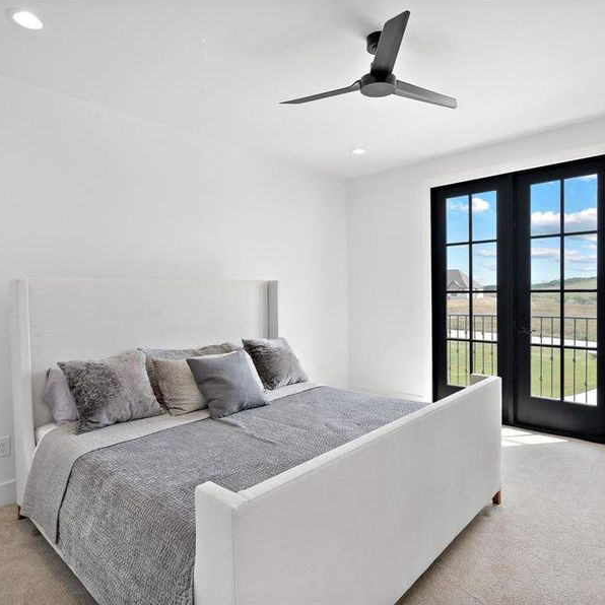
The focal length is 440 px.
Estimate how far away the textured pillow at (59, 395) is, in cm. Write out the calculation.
Edges: (48, 368), (67, 423)
Physical size ≈ 32.2 cm
Apparent size = √((67 - 48)² + (423 - 368)²) = 58 px
Depth = focal length · physical size / apparent size = 440 · 32.2 / 58 = 244.3 cm
